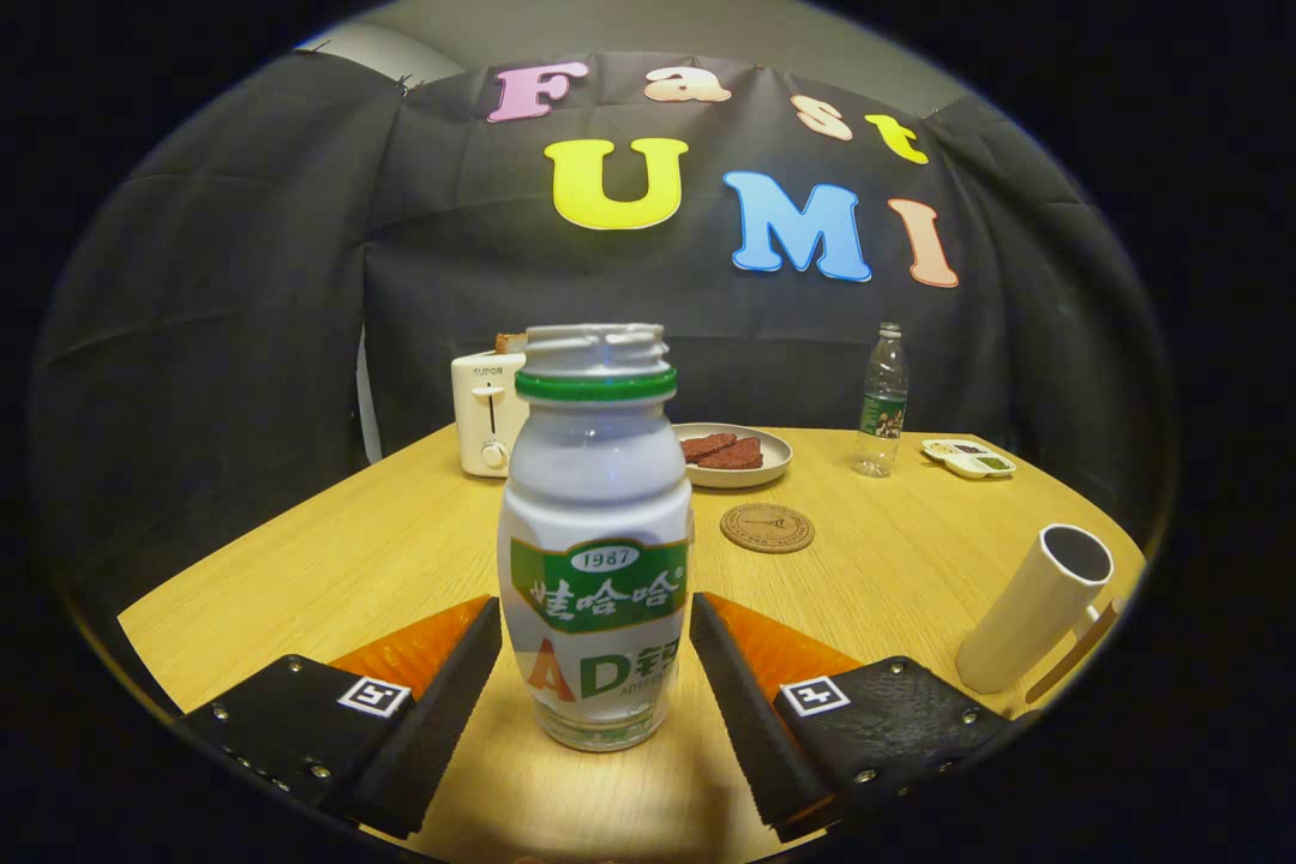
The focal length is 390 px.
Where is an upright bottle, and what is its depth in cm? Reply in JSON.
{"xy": [595, 540], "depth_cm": 9.1}
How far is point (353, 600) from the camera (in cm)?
21.7
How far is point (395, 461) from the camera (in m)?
0.478
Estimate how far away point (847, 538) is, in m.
0.287
